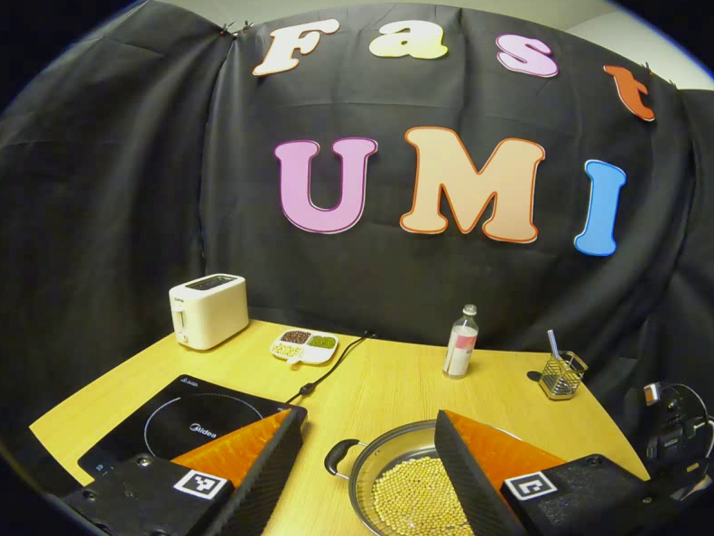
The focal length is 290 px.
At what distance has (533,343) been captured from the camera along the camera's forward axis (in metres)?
0.698

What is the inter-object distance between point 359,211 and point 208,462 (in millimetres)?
700

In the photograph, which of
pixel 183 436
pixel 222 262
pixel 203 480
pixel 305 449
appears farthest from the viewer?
pixel 222 262

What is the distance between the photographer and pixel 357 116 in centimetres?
67.3

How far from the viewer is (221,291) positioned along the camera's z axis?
0.665m

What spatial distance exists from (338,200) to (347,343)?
0.424 metres

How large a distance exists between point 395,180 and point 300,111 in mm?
376

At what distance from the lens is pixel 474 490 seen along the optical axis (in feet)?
0.222

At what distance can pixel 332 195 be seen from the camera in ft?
2.436

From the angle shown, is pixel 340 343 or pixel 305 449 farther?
pixel 340 343

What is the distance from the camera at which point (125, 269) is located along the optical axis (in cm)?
63.7

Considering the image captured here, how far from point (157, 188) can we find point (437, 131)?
2.665 ft

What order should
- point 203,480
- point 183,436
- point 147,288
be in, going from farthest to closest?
point 147,288
point 183,436
point 203,480

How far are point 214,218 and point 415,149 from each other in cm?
65.4

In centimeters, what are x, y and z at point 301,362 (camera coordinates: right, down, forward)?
(-13.1, 24.2, 62.3)

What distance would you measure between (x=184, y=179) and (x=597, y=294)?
1.323 m

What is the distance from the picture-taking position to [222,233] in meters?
0.866

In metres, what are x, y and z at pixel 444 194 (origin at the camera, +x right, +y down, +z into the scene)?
(0.209, -0.205, 0.661)

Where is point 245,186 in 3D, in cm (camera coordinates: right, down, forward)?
(-34.4, -28.9, 81.7)

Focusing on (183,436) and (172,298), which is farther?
(172,298)

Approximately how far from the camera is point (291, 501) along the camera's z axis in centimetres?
24.9

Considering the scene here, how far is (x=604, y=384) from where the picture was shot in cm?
64.4
